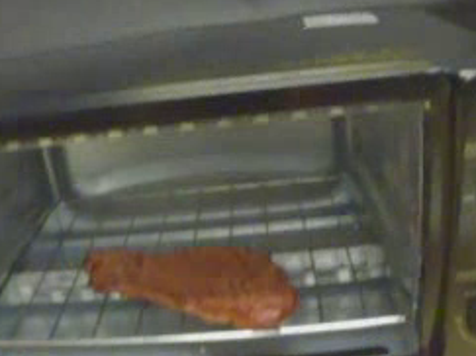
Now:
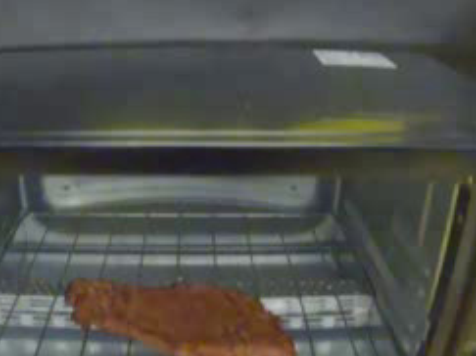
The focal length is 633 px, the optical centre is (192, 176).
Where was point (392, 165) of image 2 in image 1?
[354, 100]
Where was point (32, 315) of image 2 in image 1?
[60, 291]
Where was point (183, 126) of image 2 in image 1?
[152, 86]
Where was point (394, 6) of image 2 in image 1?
out of view
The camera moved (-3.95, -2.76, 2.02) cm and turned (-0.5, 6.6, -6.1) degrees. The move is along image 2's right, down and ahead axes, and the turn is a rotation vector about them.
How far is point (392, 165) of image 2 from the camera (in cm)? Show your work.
Match in image 1: (354, 100)
Lens distortion: too large to triangulate
Estimated depth ≈ 24.0 cm
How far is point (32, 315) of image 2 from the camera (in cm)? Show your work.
Match in image 1: (60, 291)
Lens distortion: too large to triangulate
Estimated depth ≈ 34.7 cm
